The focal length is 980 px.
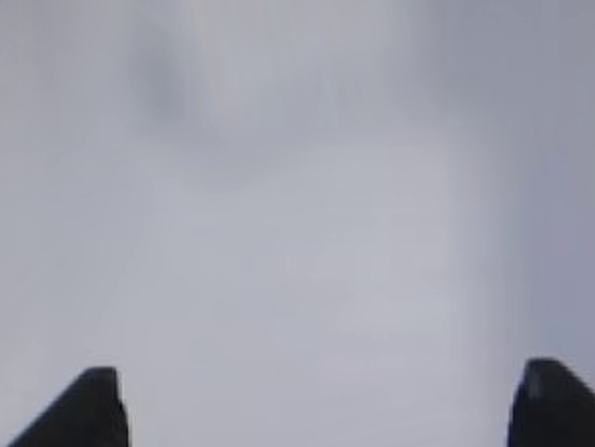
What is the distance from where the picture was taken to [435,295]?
0.31m

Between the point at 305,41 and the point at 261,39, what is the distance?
0.01 m

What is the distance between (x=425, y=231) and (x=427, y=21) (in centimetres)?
6.4

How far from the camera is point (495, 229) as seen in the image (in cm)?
30.1

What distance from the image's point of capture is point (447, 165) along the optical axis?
11.74 inches

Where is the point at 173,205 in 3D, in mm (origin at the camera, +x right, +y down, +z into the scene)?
(-39, -6, 311)

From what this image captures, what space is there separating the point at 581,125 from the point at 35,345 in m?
0.19

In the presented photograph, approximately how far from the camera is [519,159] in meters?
0.29

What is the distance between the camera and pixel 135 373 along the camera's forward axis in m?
0.33

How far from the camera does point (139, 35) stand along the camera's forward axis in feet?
0.98

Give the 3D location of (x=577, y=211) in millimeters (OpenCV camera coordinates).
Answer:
(85, -4, 297)

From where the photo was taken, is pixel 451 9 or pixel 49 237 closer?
pixel 451 9

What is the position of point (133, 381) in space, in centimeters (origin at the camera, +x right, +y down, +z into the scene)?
(-5.4, 5.2, 32.7)

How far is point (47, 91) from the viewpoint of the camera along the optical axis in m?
0.31

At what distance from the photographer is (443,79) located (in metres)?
0.29

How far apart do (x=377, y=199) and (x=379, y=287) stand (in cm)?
2.8

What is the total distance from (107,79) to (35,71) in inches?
0.90

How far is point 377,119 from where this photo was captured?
29.7 cm

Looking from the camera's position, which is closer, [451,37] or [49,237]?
[451,37]

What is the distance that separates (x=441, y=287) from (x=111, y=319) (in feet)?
0.35
